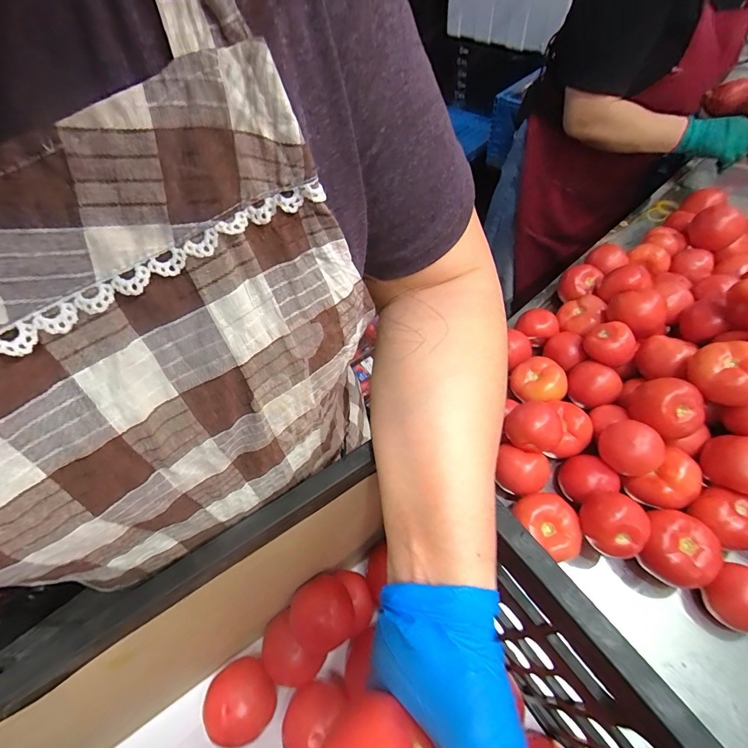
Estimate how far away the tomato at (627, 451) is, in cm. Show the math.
Endpoints: (596, 448), (665, 448)
Physical size ≈ 8.2 cm
Size in pixels = 665 − 596 = 69 px
Focal length ≈ 380 px
Distance from the camera = focal length × physical size / size in pixels = 380 × 8.2 / 69 = 45.2 cm
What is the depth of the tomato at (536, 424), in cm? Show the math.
Endpoints: (503, 428), (562, 428)
Physical size ≈ 7.5 cm
Size in pixels = 562 − 503 = 59 px
Distance from the camera = focal length × physical size / size in pixels = 380 × 7.5 / 59 = 48.3 cm
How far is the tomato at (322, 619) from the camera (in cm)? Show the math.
Endpoints: (323, 574), (323, 654)
Physical size ≈ 8.0 cm
Size in pixels = 654 − 574 = 80 px
Distance from the camera = focal length × physical size / size in pixels = 380 × 8.0 / 80 = 38.0 cm
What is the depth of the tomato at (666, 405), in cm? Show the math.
Endpoints: (626, 407), (705, 407)
Physical size ≈ 9.9 cm
Size in pixels = 705 − 626 = 79 px
Distance from the camera = focal length × physical size / size in pixels = 380 × 9.9 / 79 = 47.6 cm
